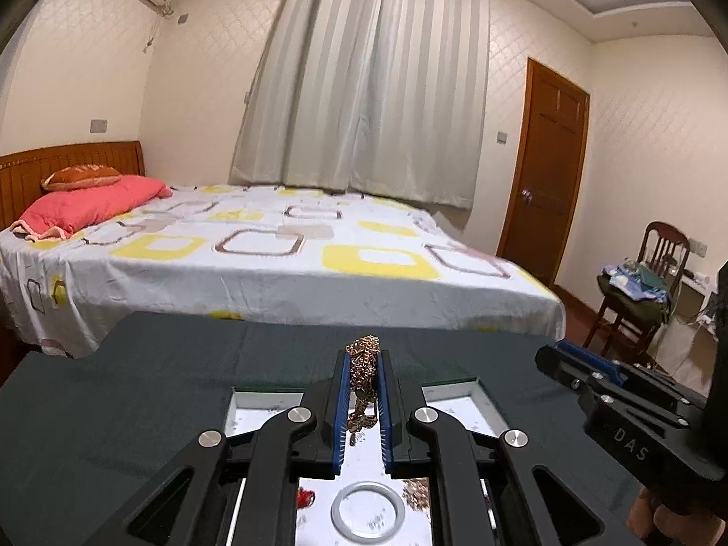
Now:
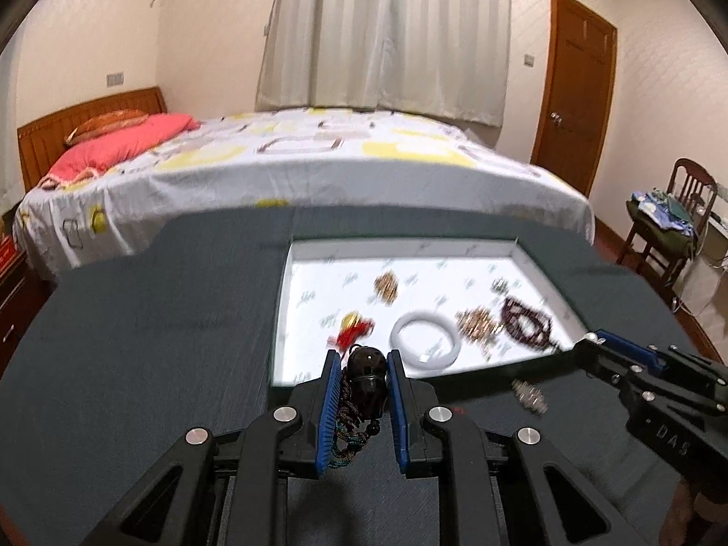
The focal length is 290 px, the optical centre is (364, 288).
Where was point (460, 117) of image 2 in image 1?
[431, 200]
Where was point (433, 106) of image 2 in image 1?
[404, 190]
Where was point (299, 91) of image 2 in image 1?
[272, 168]
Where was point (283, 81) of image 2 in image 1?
[257, 156]
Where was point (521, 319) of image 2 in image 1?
hidden
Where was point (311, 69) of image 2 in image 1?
[286, 145]
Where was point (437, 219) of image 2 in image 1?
[395, 344]
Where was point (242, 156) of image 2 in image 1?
[199, 254]
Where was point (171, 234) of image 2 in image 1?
[122, 339]
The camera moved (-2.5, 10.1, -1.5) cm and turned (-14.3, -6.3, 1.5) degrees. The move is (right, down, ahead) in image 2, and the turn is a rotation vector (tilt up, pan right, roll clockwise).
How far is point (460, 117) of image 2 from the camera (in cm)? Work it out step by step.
Match in image 1: (431, 200)
Lens distortion: too large to triangulate
Estimated depth ≈ 161.4 cm
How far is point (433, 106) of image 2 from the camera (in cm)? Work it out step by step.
Match in image 1: (404, 190)
Lens distortion: too large to triangulate
Estimated depth ≈ 156.7 cm
